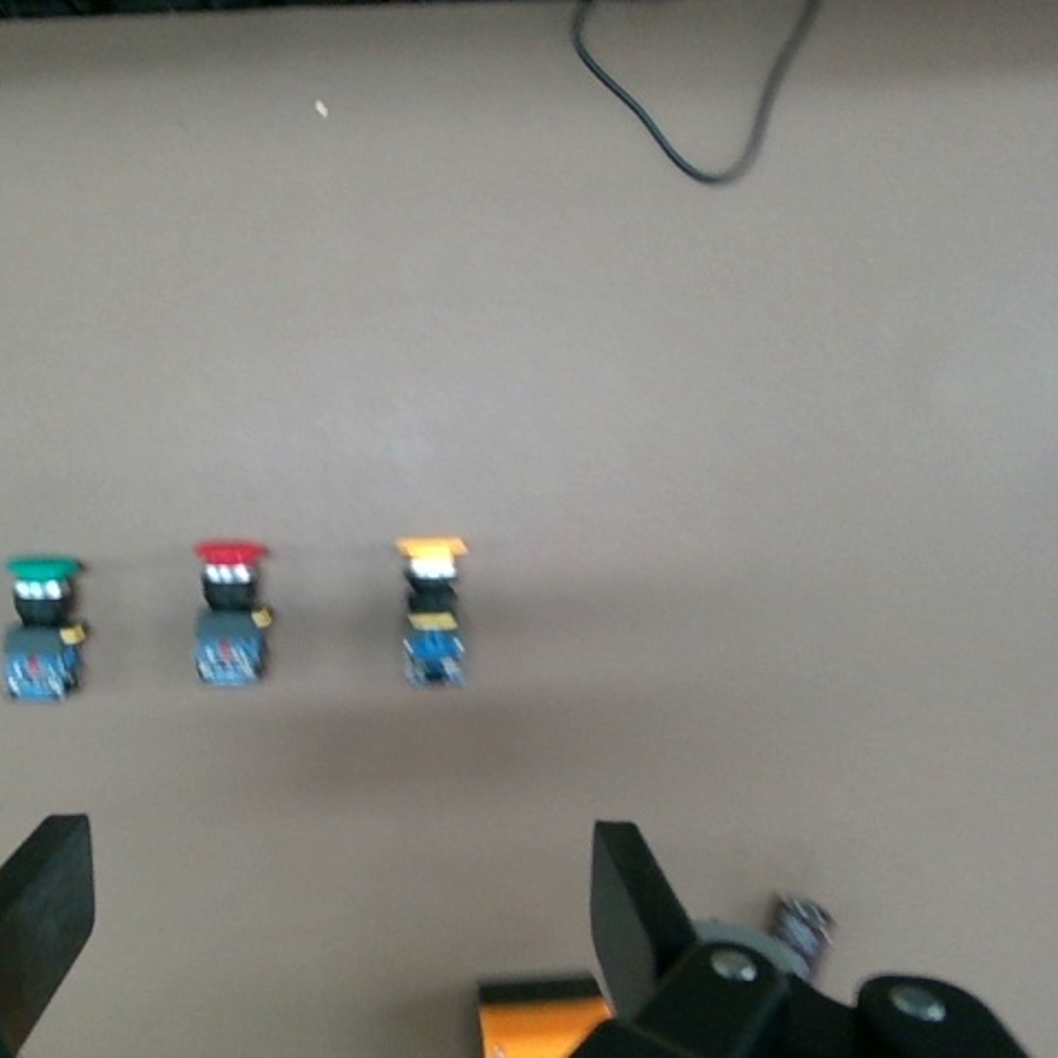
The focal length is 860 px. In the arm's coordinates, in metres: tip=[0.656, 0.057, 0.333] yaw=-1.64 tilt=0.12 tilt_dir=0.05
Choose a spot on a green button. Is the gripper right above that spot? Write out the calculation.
Green button: at (47, 629)
Going straight down, the gripper lands at: (391, 634)
Offset right in the picture ~ -0.194 m
Offset up in the picture ~ 0.007 m
Picture right, in the arm's axes = (cos(yaw), sin(yaw)) = (cos(-1.64), sin(-1.64)) = (-0.069, -0.998)
Picture up, in the arm's axes = (-sin(yaw), cos(yaw)) = (0.998, -0.069)
Move = offset right * picture right + offset up * picture up = -0.194 * (-0.069, -0.998) + 0.007 * (0.998, -0.069) = (0.020, 0.193) m
Goal = tip + move = (0.656, 0.057) + (0.020, 0.193) = (0.676, 0.250) m
Distance to move = sqrt(0.020**2 + 0.193**2) = 0.194 m
Lined up (within 0.02 m)? 0.194 >= 0.02, so no
